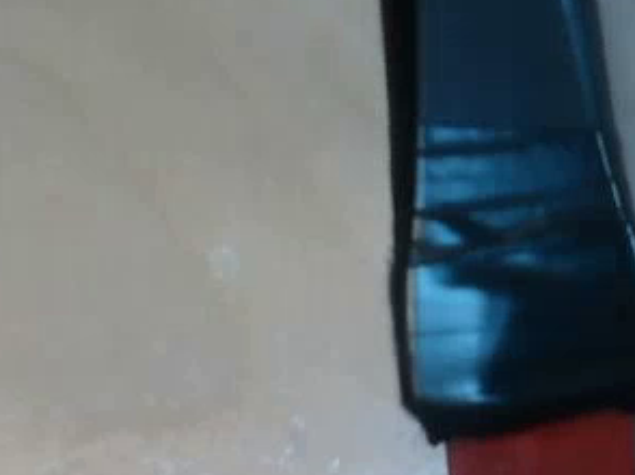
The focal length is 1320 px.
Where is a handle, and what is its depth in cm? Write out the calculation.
Position in the image: (517, 277)
Edges: (390, 106), (605, 81)
Apparent span = sqrt((605 - 390)^2 + (106 - 81)^2) = 216 px
Physical span: about 2.1 cm
Distance = focal length * physical span / apparent span = 1320 * 2.1 / 216 = 12.8 cm
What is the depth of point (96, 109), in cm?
15.3
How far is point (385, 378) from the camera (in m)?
0.149
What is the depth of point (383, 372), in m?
0.149
